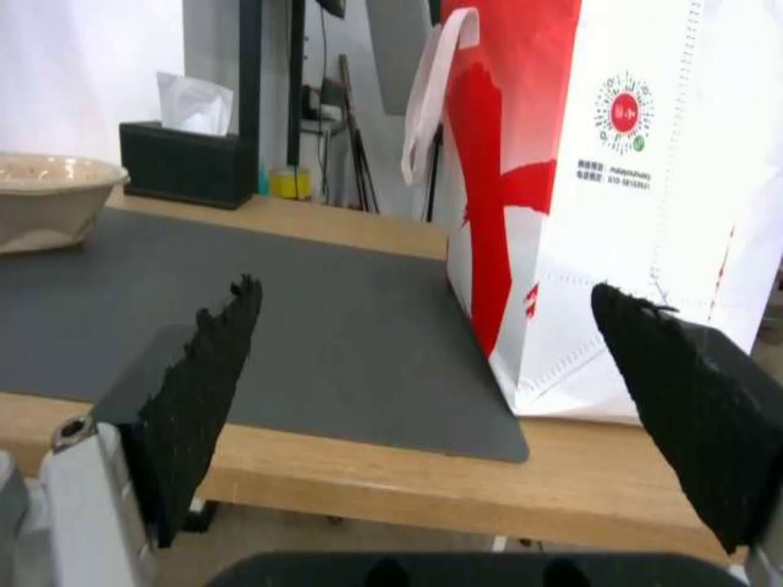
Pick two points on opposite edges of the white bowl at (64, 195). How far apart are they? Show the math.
True size ~ 11.9 cm
Edges: (64, 156), (64, 246)
Size in the image = 246 - 156 = 90 px
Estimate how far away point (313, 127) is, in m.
2.021
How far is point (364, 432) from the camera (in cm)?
33.6
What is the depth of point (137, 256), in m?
0.525
